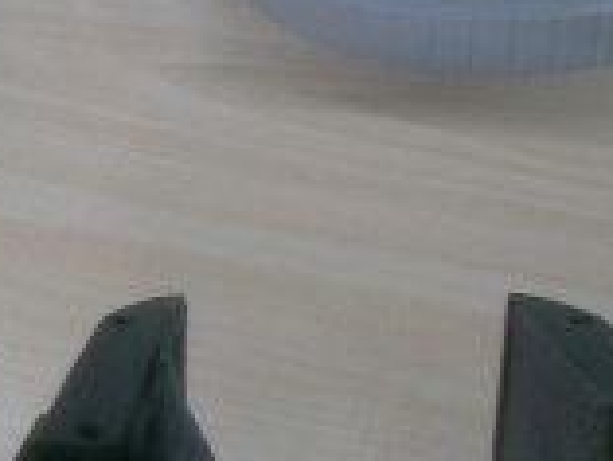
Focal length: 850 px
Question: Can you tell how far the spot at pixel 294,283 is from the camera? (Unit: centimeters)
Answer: 17.6cm.

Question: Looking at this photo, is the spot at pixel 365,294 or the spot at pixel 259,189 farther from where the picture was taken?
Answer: The spot at pixel 259,189.

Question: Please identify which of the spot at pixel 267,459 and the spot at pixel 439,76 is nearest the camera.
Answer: The spot at pixel 267,459.

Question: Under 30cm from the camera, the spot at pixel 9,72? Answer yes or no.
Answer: Yes.

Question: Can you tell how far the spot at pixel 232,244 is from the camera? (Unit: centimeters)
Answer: 18.5cm.

